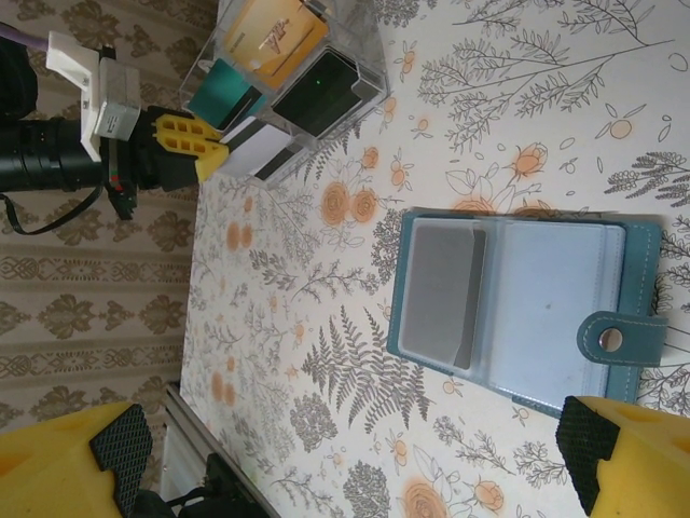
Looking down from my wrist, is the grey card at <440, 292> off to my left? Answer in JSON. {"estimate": false}
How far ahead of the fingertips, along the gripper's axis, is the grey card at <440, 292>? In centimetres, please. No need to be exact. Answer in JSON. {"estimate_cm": 17}
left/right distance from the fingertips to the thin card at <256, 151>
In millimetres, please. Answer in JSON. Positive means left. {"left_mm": 87}
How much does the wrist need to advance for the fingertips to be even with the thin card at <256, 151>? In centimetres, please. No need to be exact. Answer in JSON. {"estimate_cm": 34}
